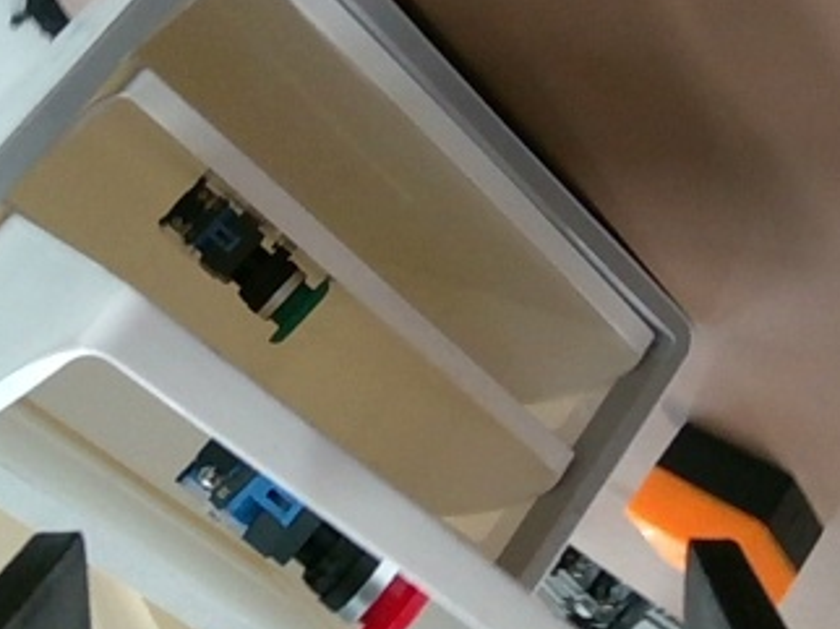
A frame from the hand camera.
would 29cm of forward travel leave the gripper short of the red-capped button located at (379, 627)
no

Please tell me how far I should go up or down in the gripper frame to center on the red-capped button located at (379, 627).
down: 6.8cm

